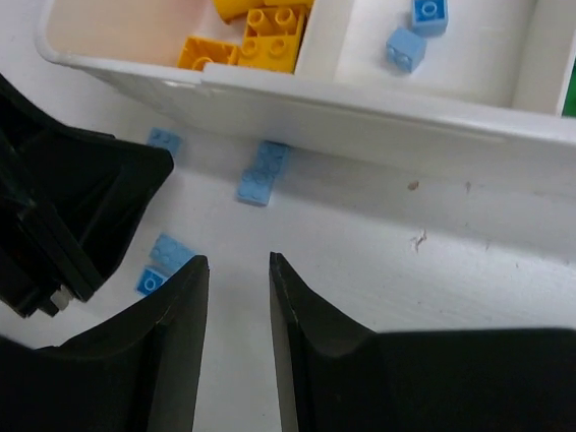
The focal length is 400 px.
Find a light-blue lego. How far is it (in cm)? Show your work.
Position in the image: (405, 46)
Edge pixels: (387, 40), (422, 59)
Apparent span = sqrt((422 - 387)**2 + (59 - 40)**2) = 40 px
True span ~ 1.9 cm
Depth = focal length * true span / apparent span = 400 * 1.9 / 40 = 19.0 cm
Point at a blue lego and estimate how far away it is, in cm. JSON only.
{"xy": [429, 17], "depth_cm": 19.1}
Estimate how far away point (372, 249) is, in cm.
19.8
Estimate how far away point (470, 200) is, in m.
0.188
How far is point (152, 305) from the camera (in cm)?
9.6
